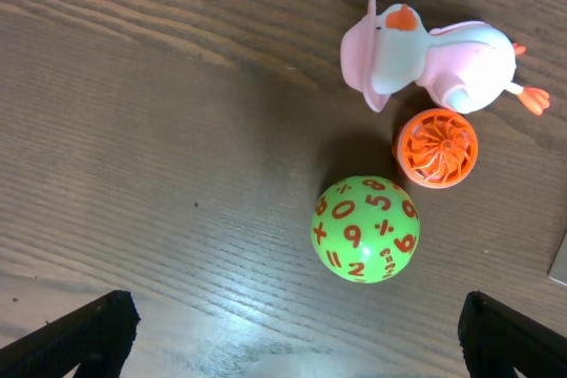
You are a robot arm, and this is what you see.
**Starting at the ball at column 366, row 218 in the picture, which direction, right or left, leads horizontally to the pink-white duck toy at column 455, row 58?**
Right.

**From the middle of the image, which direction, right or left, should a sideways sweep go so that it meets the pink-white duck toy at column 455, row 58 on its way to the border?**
Right.

